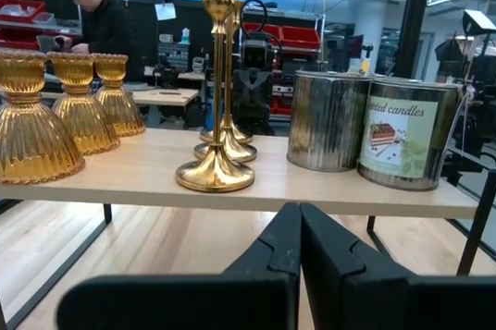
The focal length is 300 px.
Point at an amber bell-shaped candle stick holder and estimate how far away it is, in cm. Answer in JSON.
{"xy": [31, 154], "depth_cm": 21.9}
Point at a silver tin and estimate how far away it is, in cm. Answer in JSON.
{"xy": [330, 92], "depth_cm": 27.3}
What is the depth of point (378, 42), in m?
4.150
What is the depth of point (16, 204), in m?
0.460
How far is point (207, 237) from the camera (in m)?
0.426
